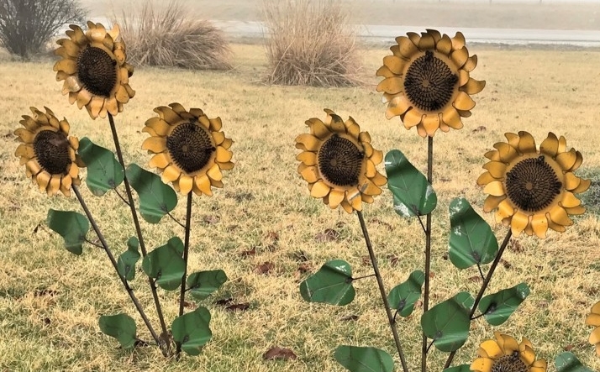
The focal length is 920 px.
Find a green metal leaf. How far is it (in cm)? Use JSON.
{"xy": [470, 236], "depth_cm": 256.5}
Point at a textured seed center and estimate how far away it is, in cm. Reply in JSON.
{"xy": [429, 82], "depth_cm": 241.1}
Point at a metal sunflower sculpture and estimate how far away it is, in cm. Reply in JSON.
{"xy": [533, 184], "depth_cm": 231.7}
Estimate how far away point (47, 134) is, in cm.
286.2
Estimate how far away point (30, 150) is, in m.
2.91
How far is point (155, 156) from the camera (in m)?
2.76
